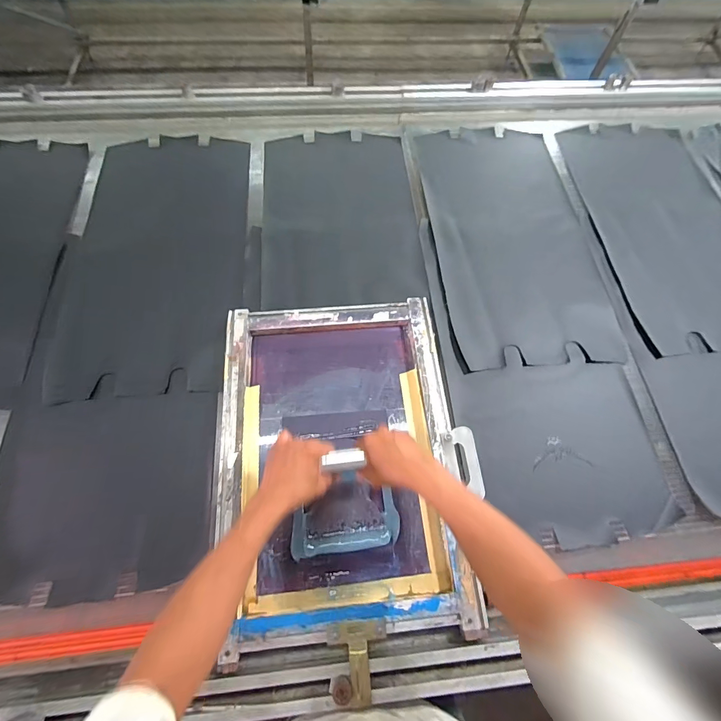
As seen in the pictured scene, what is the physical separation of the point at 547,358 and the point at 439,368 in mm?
227

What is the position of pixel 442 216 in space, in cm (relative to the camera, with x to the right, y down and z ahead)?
(19.9, -34.6, 91.0)

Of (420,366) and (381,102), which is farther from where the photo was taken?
(381,102)

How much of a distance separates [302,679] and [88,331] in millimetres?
709

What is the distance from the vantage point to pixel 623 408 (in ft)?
2.376

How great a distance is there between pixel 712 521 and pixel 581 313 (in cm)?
42.2

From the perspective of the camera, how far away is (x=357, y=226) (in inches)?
35.22

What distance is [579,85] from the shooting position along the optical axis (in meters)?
1.110

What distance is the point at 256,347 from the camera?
0.742 metres

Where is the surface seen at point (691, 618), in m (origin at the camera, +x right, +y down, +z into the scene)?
(0.509, 0.397, 0.579)

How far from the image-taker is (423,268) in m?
0.841

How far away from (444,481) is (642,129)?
1.223 m

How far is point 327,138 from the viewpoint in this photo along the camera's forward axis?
1009 millimetres

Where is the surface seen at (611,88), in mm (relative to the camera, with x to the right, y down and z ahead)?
(726, -784, 1089)

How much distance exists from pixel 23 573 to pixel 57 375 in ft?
1.069

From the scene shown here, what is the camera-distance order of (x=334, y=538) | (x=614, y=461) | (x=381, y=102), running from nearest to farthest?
(x=334, y=538) → (x=614, y=461) → (x=381, y=102)

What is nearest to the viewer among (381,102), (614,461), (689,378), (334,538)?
(334,538)

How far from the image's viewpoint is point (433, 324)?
773mm

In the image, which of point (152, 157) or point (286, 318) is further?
point (152, 157)

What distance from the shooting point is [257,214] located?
890 millimetres

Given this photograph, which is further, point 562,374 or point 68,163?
point 68,163

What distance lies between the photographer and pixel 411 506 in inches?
24.94

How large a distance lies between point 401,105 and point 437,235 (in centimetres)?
46.8
